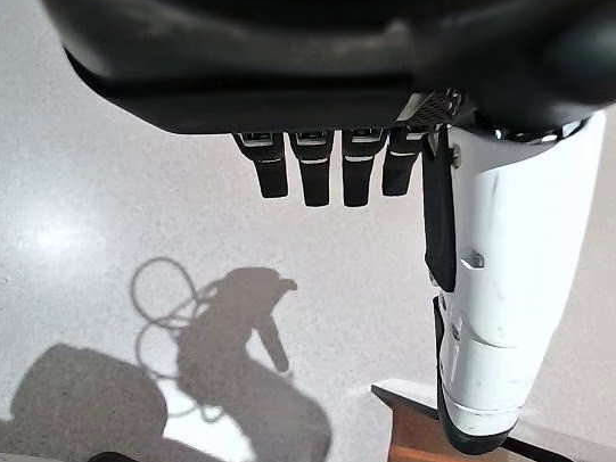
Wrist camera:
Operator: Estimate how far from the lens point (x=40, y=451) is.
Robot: ~43.6 centimeters
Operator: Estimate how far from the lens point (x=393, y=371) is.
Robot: ~58.4 centimeters
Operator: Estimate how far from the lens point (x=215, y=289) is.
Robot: ~56.6 centimeters
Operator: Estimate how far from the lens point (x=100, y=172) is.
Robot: ~59.7 centimeters
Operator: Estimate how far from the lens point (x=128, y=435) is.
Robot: ~46.4 centimeters
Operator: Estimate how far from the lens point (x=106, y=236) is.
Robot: ~55.7 centimeters
